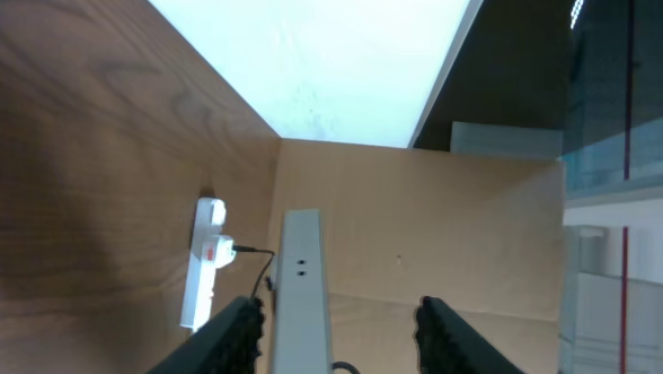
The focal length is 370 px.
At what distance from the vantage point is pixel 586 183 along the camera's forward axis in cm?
290.9

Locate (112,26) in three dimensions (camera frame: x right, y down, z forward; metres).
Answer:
(-0.223, -0.163, 0.376)

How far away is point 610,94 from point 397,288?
2.959 metres

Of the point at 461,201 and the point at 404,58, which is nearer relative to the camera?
the point at 404,58

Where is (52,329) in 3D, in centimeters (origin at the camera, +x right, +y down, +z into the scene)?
(-25.7, 13.1, 34.1)

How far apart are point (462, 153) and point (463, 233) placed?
215 mm

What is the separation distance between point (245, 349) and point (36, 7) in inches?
13.74

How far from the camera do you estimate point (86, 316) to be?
1.250 feet

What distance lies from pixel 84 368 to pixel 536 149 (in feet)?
3.385

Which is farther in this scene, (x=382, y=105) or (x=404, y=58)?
(x=382, y=105)

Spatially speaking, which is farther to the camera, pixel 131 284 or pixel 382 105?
pixel 382 105

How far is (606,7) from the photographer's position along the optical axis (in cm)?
292.6

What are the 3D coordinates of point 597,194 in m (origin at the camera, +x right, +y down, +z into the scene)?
(1.742, 0.052, 2.334)

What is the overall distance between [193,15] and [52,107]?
0.204 metres

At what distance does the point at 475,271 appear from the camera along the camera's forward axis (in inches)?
36.71

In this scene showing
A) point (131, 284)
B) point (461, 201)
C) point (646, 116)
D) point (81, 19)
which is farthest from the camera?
point (646, 116)

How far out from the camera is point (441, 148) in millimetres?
1004

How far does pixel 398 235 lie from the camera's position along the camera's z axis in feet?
3.204

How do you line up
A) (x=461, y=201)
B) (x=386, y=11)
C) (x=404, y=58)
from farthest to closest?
(x=461, y=201) → (x=404, y=58) → (x=386, y=11)

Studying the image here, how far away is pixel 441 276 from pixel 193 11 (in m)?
0.809

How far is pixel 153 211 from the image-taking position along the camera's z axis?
48.2 centimetres

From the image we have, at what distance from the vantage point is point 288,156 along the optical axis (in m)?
1.049

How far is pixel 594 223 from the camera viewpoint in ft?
8.862
